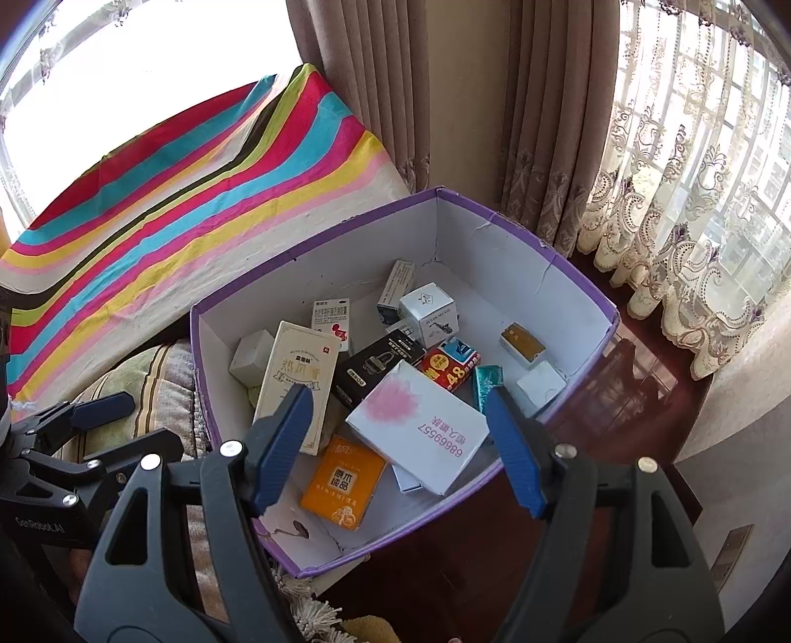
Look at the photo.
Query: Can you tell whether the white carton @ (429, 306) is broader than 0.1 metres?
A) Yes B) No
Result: B)
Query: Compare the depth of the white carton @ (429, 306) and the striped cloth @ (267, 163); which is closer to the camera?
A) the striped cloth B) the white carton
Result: B)
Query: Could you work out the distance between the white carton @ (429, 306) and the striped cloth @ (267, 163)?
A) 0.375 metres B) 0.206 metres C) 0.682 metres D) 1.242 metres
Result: A)
